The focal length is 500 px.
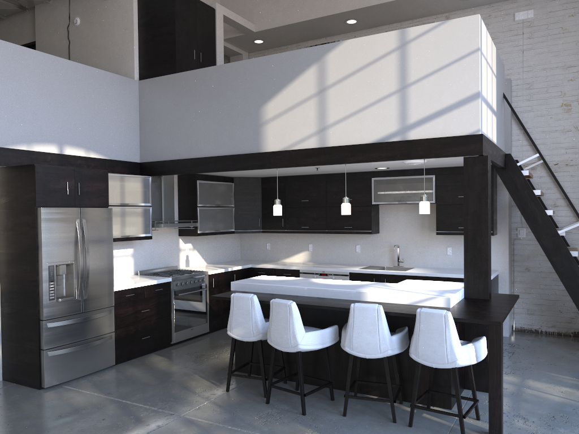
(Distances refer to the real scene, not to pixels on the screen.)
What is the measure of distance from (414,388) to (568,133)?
459cm

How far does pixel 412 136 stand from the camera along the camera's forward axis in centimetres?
494

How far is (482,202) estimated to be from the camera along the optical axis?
4.63 meters

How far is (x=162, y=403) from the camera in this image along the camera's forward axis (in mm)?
4466

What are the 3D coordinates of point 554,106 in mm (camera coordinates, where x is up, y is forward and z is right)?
(1584, 6715, 3556)

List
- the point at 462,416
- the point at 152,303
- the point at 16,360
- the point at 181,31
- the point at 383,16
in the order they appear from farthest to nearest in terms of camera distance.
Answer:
1. the point at 383,16
2. the point at 181,31
3. the point at 152,303
4. the point at 16,360
5. the point at 462,416

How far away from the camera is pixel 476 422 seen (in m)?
3.98

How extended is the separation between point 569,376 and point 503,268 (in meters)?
1.88

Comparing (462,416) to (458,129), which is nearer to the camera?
(462,416)

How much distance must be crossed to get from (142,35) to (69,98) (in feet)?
5.06

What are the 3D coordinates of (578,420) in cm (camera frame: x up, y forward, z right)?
(-157, 402, 232)

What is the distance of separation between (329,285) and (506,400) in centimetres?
188

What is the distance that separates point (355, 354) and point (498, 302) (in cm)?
141

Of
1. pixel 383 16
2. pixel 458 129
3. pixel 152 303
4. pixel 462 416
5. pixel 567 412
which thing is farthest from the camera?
pixel 383 16

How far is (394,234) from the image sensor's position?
24.4 ft

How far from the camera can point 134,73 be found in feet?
22.1

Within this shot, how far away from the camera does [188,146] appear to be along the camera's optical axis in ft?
20.8

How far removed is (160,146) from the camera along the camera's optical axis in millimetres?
6581

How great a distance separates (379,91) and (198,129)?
7.79 ft

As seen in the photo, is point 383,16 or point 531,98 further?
point 383,16

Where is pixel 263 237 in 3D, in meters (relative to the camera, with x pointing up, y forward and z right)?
(-0.22, 8.59, -0.45)

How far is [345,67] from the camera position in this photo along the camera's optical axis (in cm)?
527

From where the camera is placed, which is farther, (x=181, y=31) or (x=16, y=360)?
(x=181, y=31)
